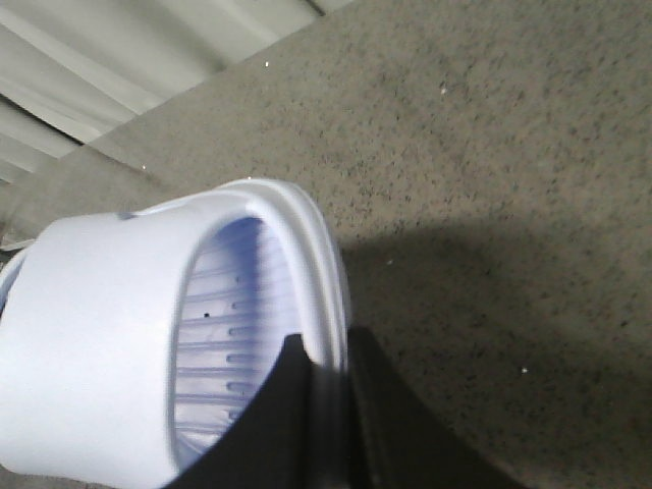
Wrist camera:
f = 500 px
**whats closer to the camera point (470, 310) or point (77, 312)**
point (77, 312)

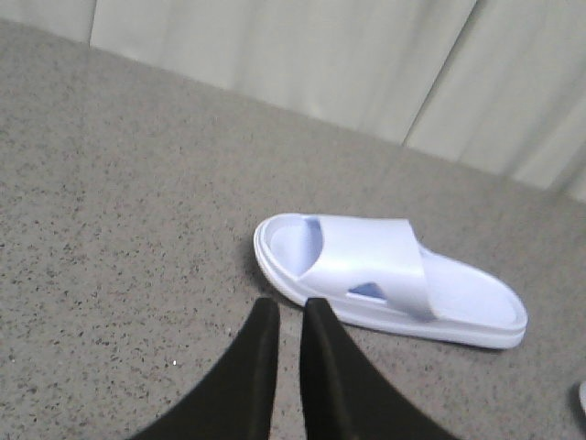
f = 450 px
**whats closer to the camera point (393, 49) or point (9, 185)**
point (9, 185)

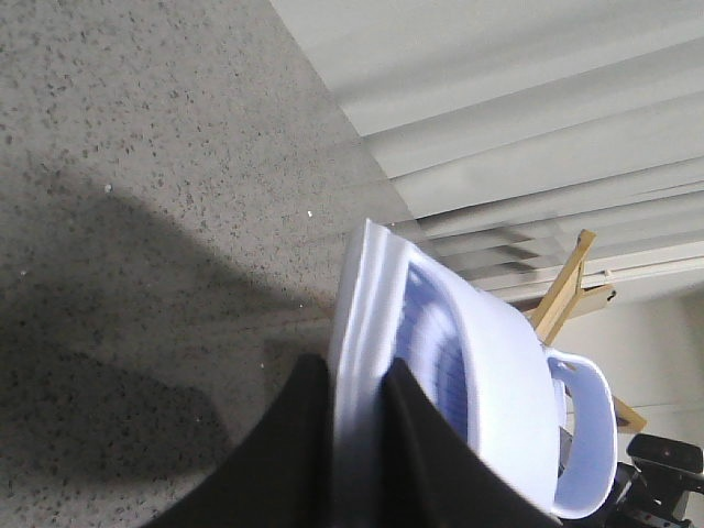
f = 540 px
**whats closer to the camera point (15, 333) or point (348, 453)**
point (348, 453)

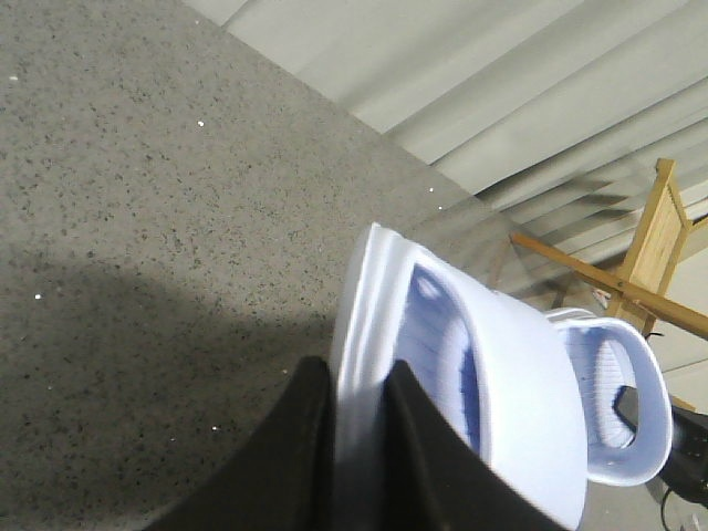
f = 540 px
**whats closer to the camera point (38, 298) or point (299, 180)**
point (38, 298)

